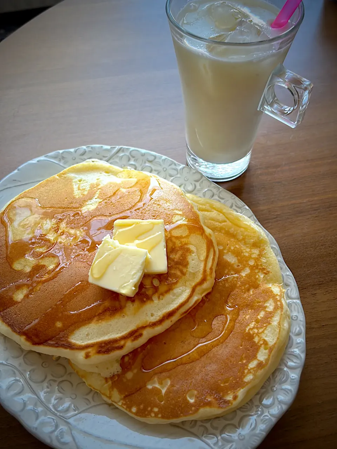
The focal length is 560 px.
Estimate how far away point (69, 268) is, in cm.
35.9
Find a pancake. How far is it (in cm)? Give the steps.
Pixel: (210, 335)
Edge pixels: (149, 421), (270, 247)
Apparent size = √((270 − 149)² + (421 − 247)²) = 212 px
True size ≈ 13.3 cm
Distance from the camera = focal length × true size / apparent size = 560 × 13.3 / 212 = 35.1 cm
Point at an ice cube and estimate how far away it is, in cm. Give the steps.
Pixel: (246, 33)
Edge pixels: (228, 35), (266, 34)
Apparent size = √((266 − 228)² + (35 − 34)²) = 38 px
True size ≈ 2.5 cm
Distance from the camera = focal length × true size / apparent size = 560 × 2.5 / 38 = 36.8 cm
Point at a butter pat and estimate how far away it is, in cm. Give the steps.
Pixel: (118, 267)
Edge pixels: (94, 256), (142, 277)
Apparent size = √((142 − 94)² + (277 − 256)²) = 52 px
True size ≈ 3.2 cm
Distance from the camera = focal length × true size / apparent size = 560 × 3.2 / 52 = 34.5 cm
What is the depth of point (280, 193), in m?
0.446
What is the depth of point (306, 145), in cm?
47.9
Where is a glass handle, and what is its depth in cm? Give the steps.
Pixel: (294, 89)
Edge pixels: (285, 124), (286, 69)
Apparent size = √((286 − 285)² + (124 − 69)²) = 55 px
True size ≈ 3.7 cm
Distance from the camera = focal length × true size / apparent size = 560 × 3.7 / 55 = 37.7 cm
